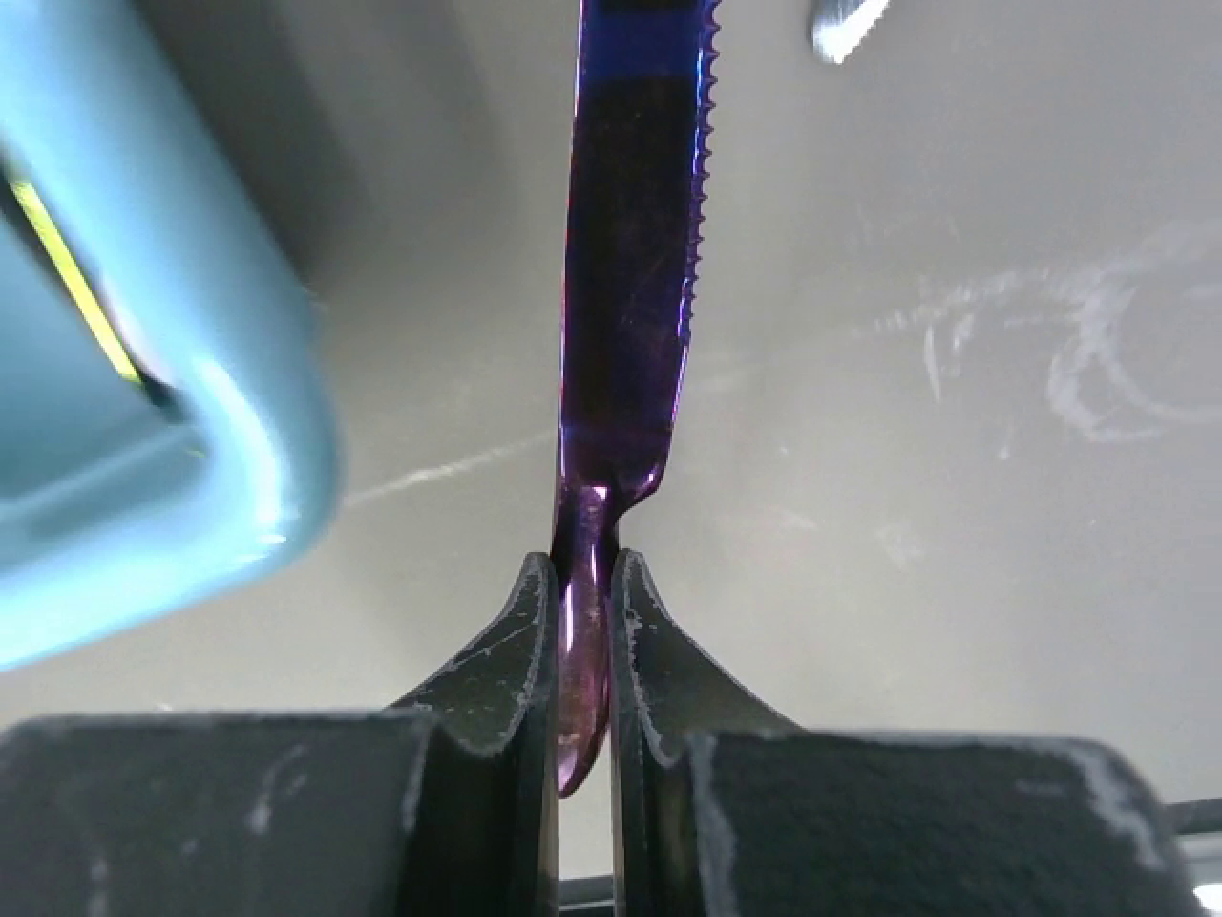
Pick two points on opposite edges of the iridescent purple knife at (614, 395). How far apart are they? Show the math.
Physical size ≈ 1.9 cm
Opposite edges: (562, 392), (677, 399)
Size in the image = sqrt((677 - 562)^2 + (399 - 392)^2) = 115 px
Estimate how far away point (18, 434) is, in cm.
19.6
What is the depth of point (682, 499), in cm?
21.4
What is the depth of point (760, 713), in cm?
7.7
